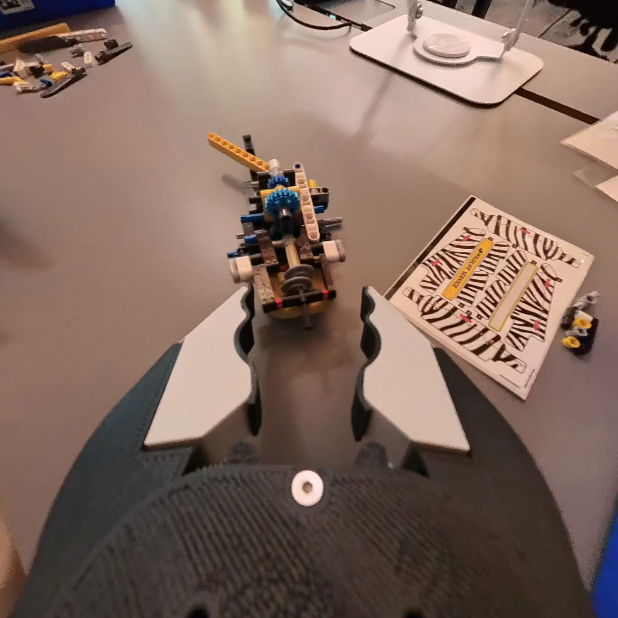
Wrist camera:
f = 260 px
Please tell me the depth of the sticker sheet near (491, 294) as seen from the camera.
roughly 7.6 in
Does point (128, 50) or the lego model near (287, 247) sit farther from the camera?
point (128, 50)
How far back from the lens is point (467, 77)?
roughly 12.8 in
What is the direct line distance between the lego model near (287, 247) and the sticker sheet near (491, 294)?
roughly 6.1 in
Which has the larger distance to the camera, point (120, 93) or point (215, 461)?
point (120, 93)
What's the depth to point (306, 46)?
roughly 14.4 in
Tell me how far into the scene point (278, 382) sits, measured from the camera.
roughly 6.4 in
